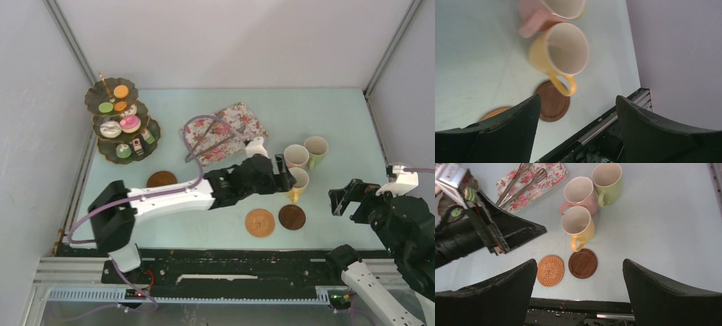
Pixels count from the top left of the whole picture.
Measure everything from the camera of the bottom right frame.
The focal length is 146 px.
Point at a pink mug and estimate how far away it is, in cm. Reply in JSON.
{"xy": [578, 190], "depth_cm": 41.8}
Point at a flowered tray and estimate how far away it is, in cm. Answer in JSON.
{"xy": [555, 176], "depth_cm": 56.9}
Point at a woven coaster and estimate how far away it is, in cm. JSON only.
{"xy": [550, 271], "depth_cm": 46.1}
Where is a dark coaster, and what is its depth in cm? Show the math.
Pixel: (583, 263)
Opposite edges: (569, 269), (596, 258)
Apparent size = √((596 - 569)² + (269 - 258)²) = 29 px
Physical size ≈ 8.9 cm
Depth = focal length · physical size / apparent size = 146 · 8.9 / 29 = 44.8 cm
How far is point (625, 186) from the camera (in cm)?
47.4
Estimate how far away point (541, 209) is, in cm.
54.8
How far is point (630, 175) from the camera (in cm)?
47.9
